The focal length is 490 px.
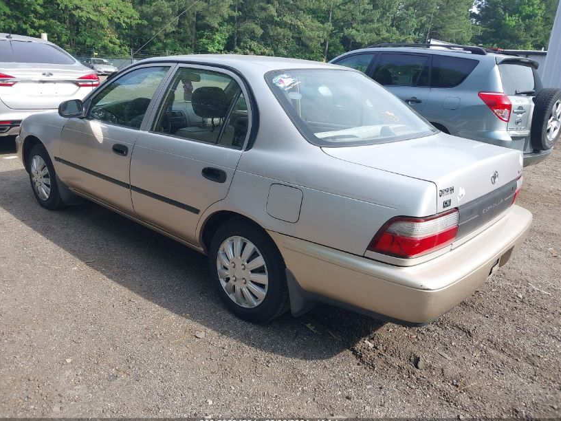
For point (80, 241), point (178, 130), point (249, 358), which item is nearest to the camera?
point (249, 358)

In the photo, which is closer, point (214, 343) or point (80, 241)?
point (214, 343)

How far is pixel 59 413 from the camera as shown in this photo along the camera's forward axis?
2337 millimetres

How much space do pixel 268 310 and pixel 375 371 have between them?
0.73m

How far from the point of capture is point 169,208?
3506 mm

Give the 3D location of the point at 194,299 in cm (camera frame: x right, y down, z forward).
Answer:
(-61, 63, 345)

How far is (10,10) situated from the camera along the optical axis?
116 feet

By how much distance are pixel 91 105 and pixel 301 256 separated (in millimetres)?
2683

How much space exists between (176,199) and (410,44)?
508cm

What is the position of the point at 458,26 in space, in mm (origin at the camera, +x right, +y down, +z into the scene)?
(22451, -23149, 61446)

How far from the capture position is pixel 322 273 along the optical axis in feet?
8.68

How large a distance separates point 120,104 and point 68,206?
1560 millimetres

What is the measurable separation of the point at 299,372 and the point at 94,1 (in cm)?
4159

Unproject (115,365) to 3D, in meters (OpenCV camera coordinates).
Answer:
(-0.92, 0.86, 2.70)

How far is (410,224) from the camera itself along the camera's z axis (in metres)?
2.34

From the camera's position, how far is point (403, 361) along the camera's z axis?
9.38 feet

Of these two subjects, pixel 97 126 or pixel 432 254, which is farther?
pixel 97 126

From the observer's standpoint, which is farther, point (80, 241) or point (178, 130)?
point (80, 241)

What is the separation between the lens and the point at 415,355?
2.92m

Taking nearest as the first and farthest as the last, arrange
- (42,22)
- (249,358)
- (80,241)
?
(249,358)
(80,241)
(42,22)

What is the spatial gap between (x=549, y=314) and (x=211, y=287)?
7.94 ft

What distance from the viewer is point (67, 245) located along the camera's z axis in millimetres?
4212

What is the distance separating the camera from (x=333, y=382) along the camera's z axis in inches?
105
